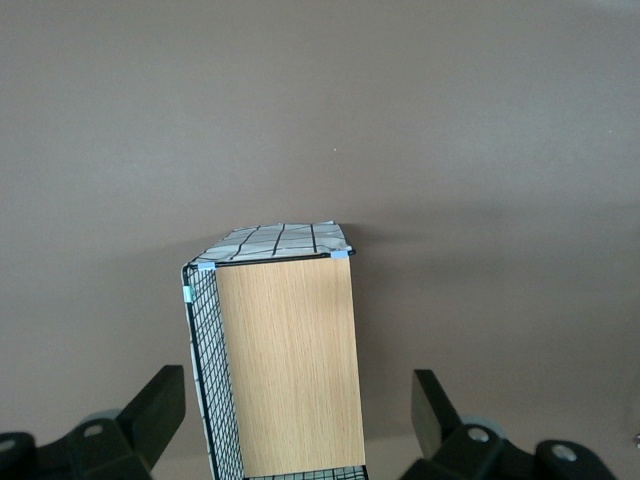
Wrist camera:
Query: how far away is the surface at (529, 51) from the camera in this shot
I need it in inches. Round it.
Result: 21 inches
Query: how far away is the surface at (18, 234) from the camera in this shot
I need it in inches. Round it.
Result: 22 inches
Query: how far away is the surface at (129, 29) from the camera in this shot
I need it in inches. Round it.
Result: 20 inches
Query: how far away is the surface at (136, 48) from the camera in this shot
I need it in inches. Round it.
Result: 20 inches
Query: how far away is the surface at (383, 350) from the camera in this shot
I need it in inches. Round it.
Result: 23 inches
